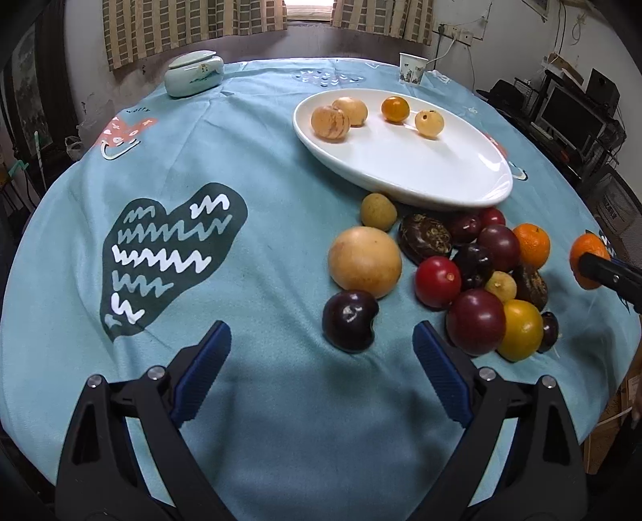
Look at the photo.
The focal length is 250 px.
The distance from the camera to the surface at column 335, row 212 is 19.0 centimeters.
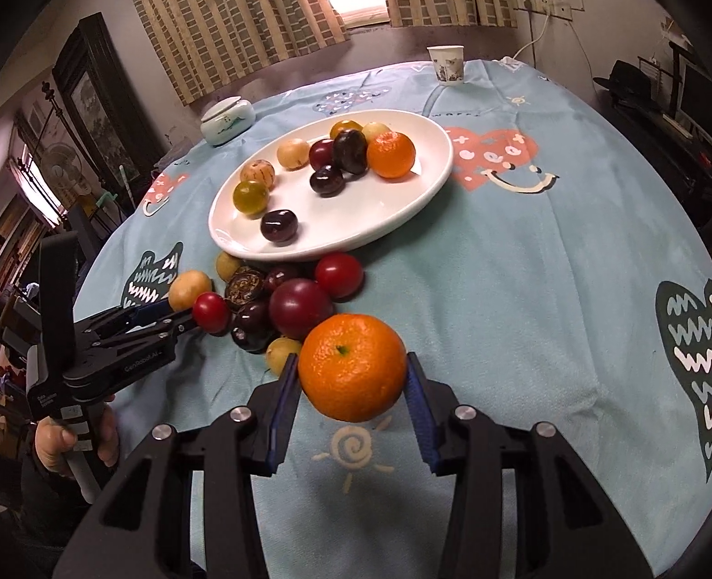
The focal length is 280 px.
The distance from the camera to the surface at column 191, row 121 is 116.4 centimeters.
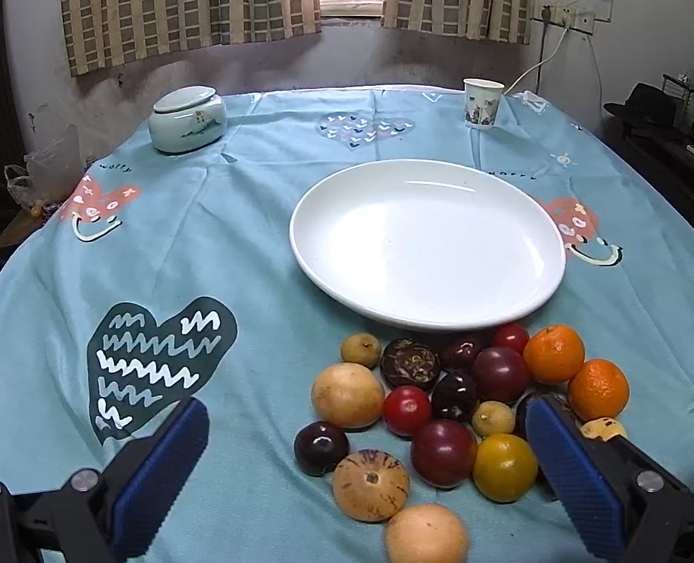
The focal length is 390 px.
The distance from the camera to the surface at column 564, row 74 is 110.3 centimeters.
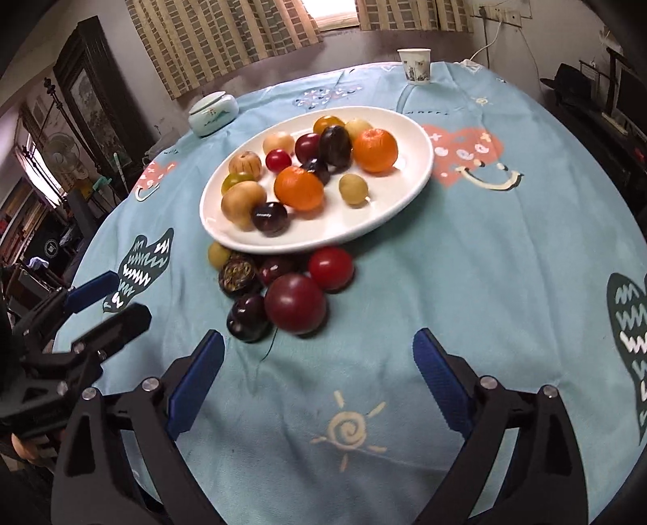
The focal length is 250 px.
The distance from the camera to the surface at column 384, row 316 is 16.0 centimeters.
